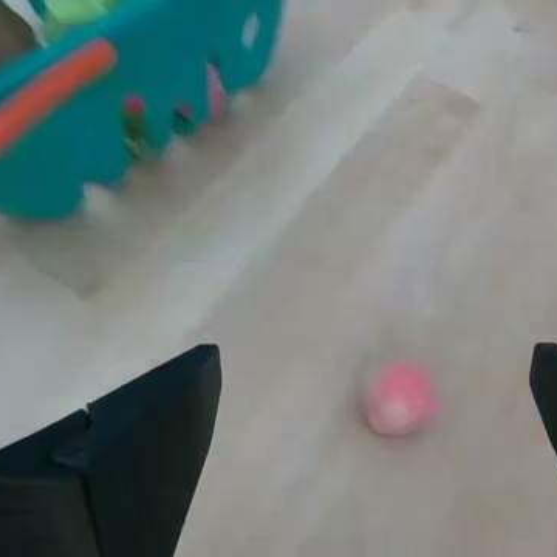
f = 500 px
Operator: Estimate the sideways and vertical offset of the small red ball from the gripper's line of sight. Use cm. Answer in a sentence.
Robot: The gripper is lined up with the small red ball once it moves 1.6 cm right and 6.1 cm down.
